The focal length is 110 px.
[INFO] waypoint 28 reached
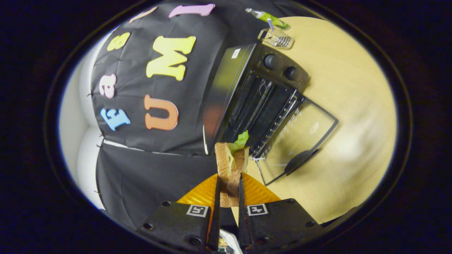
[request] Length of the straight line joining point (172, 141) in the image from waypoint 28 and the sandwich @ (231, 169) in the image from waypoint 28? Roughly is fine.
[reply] roughly 33in
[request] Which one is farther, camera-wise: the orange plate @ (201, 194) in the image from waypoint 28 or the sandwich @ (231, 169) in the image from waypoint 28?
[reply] the sandwich
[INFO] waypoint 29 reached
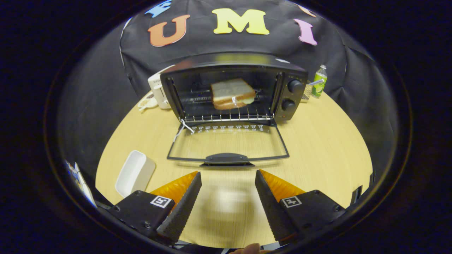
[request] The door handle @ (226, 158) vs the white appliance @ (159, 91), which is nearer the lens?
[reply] the door handle
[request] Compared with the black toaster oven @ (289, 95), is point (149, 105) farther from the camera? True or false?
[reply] true
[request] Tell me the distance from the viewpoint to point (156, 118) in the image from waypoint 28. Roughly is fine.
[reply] roughly 27in
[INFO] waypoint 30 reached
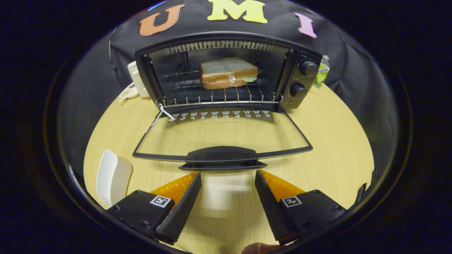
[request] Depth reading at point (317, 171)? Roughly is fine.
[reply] roughly 6in
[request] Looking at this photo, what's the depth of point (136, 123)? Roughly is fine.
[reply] roughly 9in
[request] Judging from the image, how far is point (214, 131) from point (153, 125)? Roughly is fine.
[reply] roughly 6in
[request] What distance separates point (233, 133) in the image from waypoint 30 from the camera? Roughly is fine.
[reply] roughly 8in
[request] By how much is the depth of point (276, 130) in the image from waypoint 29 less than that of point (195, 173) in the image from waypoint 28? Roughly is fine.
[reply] 22in
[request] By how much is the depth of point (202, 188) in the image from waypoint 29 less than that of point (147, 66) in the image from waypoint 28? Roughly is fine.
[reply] 11in
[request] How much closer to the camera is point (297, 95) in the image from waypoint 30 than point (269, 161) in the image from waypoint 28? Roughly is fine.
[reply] 7in
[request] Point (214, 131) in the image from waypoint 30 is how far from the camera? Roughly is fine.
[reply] roughly 8in
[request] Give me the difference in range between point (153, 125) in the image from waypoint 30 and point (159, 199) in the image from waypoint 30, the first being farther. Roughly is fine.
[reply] roughly 6in
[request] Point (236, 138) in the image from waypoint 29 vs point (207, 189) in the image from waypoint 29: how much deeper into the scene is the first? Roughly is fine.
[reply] roughly 4in
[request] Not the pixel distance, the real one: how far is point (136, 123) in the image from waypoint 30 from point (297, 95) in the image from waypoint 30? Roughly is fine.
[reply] roughly 15in
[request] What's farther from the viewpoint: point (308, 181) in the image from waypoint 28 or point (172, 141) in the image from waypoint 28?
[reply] point (172, 141) in the image from waypoint 28
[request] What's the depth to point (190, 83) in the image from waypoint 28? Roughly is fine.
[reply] roughly 24in
